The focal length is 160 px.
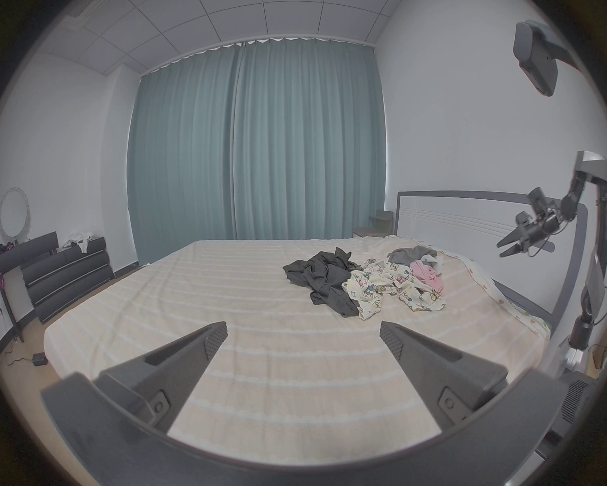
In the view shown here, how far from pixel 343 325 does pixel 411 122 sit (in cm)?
167.9

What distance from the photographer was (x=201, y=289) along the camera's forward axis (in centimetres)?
61.6

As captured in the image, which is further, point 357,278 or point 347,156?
point 347,156

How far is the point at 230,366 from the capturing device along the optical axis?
0.30 metres

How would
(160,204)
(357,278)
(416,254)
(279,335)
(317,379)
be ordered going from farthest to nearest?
(160,204)
(416,254)
(357,278)
(279,335)
(317,379)

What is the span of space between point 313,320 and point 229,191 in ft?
5.28

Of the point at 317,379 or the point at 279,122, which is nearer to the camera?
the point at 317,379

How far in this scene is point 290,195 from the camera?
1.68 metres

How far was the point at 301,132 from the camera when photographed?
149.0cm

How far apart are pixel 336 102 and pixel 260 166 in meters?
1.10

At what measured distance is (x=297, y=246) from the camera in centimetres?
125.9

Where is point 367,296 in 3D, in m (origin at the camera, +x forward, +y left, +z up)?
(0.532, -0.224, -0.186)

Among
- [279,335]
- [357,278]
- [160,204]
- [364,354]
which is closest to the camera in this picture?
[364,354]

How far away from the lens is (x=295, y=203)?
5.580 feet

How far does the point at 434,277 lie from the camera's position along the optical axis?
532 mm

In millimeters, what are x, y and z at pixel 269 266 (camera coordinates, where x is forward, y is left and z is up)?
(880, 184, -130)

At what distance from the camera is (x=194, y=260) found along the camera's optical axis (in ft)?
3.08

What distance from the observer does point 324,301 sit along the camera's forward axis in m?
0.55

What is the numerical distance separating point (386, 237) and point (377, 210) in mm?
532

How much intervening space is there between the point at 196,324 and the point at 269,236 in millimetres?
1401

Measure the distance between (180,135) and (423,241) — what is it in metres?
2.67

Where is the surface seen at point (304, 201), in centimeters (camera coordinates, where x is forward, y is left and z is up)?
(169.4, -1.5, 43.8)

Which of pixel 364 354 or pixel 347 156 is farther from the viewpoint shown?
pixel 347 156
